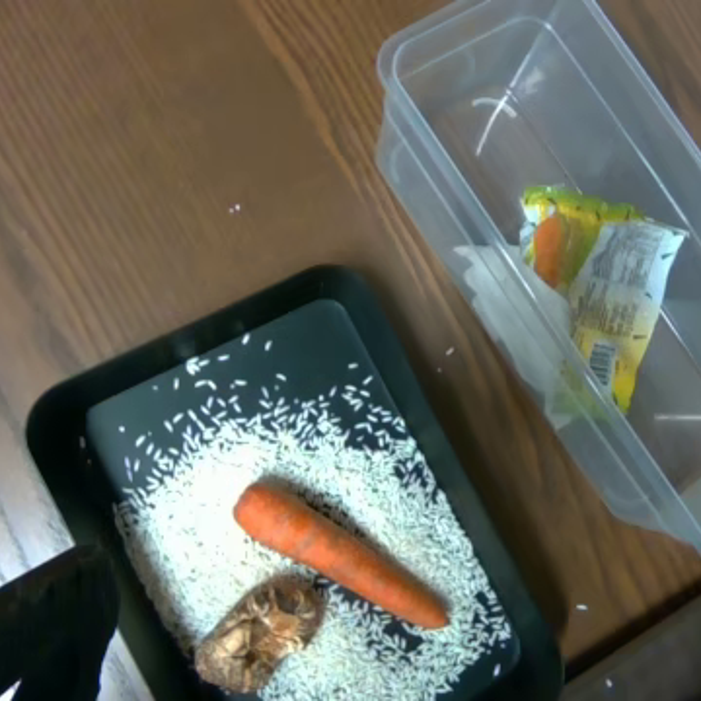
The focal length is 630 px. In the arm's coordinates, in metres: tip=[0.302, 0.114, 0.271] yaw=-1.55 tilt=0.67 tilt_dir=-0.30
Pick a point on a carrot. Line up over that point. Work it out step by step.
Carrot: at (277, 516)
Spot straight below the gripper: (294, 490)
Error right in the image ≈ -0.010 m
Error up in the image ≈ -0.013 m
Image right, in the arm's axes = (cos(yaw), sin(yaw)) = (cos(-1.55), sin(-1.55)) = (0.021, -1.000)
Image up, in the arm's axes = (-sin(yaw), cos(yaw)) = (1.000, 0.021)
Move = error right × image right + error up × image up = -0.010 × (0.021, -1.000) + (-0.013) × (1.000, 0.021) = (-0.013, 0.010) m
New position = tip + move = (0.302, 0.114) + (-0.013, 0.010) = (0.289, 0.124) m
Distance to move = √((-0.013)² + 0.010²) = 0.016 m
Lined up to begin with (within 0.02 m)? 0.016 < 0.02, so yes
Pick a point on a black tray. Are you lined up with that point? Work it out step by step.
Black tray: at (82, 485)
Spot straight below the gripper: (294, 490)
Error right in the image ≈ -0.112 m
Error up in the image ≈ 0.001 m
Image right, in the arm's axes = (cos(yaw), sin(yaw)) = (cos(-1.55), sin(-1.55)) = (0.021, -1.000)
Image up, in the arm's axes = (-sin(yaw), cos(yaw)) = (1.000, 0.021)
Move = error right × image right + error up × image up = -0.112 × (0.021, -1.000) + 0.001 × (1.000, 0.021) = (-0.001, 0.112) m
New position = tip + move = (0.302, 0.114) + (-0.001, 0.112) = (0.301, 0.226) m
Distance to move = √((-0.001)² + 0.112²) = 0.112 m
Lined up (within 0.02 m)? 0.112 ≥ 0.02, so no
